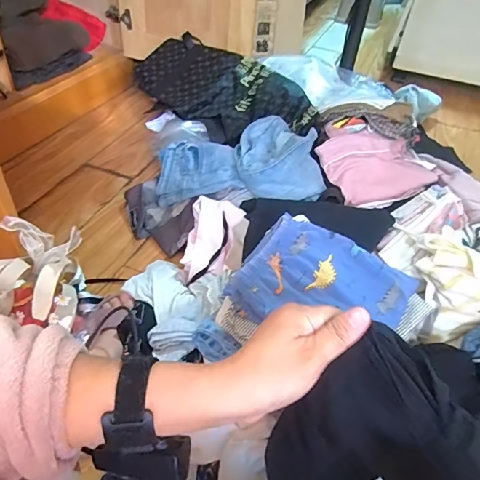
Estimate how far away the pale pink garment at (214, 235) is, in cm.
80.8
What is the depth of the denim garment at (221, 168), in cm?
96.2
